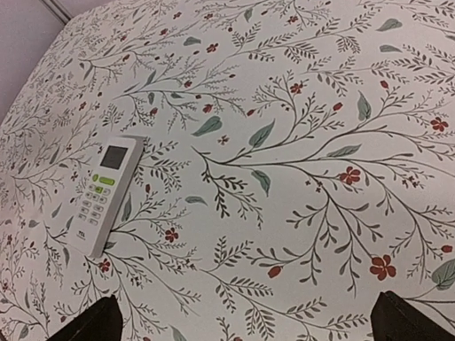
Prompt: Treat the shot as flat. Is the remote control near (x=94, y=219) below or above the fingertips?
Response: Above

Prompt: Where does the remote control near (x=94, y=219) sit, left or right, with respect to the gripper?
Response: Left

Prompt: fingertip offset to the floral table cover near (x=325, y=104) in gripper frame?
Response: 7.5 cm right; 2.3 cm up; 20.1 cm forward

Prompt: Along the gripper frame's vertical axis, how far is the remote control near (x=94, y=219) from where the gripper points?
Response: 8.9 cm down

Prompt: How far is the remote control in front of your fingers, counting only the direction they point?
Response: 17.5 cm

